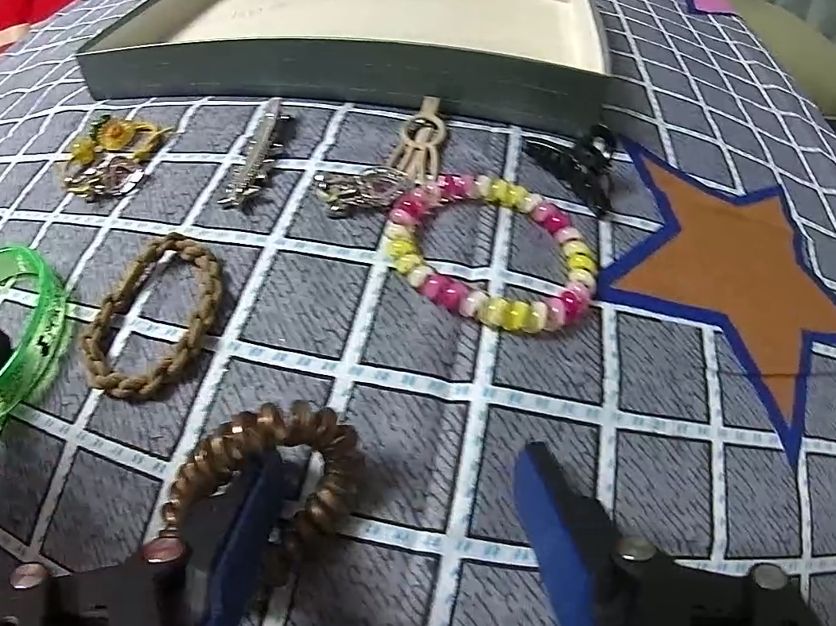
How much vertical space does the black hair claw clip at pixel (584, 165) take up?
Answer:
Roughly 1.9 centimeters
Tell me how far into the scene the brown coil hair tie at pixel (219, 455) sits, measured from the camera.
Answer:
Roughly 11.6 centimeters
